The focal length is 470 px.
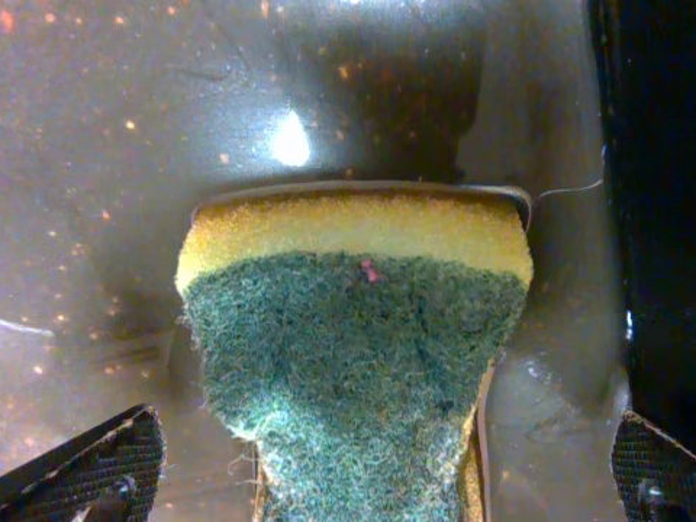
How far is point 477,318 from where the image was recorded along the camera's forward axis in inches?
2.87

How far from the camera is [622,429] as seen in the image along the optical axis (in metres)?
0.09

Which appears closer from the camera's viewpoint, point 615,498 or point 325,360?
point 325,360

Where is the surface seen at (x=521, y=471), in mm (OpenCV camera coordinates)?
(42, 52, 111)

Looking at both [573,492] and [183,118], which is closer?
[183,118]

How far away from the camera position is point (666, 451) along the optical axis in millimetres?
73

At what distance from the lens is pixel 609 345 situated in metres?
0.10

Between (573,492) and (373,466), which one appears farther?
(573,492)

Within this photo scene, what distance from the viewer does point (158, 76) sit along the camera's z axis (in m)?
0.08

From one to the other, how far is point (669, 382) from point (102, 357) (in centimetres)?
11.6

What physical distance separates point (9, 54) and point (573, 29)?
96mm

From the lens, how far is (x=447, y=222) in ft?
0.25

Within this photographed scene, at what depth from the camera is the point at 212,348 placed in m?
0.08

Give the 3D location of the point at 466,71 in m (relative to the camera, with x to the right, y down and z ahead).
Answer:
(0.020, -0.033, 0.080)

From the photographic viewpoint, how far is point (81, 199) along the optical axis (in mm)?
93

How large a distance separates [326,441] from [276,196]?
0.147 feet

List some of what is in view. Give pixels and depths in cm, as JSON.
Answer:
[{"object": "sponge", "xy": [354, 332], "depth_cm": 7.6}]

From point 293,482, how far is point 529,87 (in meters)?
0.08
